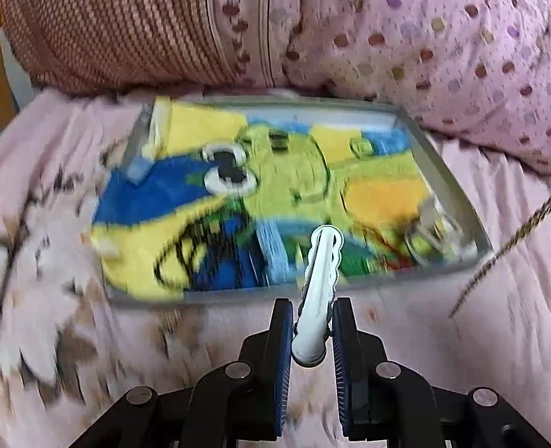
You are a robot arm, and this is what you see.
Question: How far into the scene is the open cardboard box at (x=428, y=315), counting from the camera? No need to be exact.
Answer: The camera can't see the open cardboard box from here.

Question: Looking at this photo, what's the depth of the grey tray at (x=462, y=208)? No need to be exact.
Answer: 0.31 metres

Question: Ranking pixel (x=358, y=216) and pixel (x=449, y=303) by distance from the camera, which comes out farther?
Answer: pixel (x=358, y=216)

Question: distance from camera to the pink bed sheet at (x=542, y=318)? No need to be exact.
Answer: 0.24 metres

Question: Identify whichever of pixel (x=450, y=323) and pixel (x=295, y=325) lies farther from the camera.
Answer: pixel (x=450, y=323)

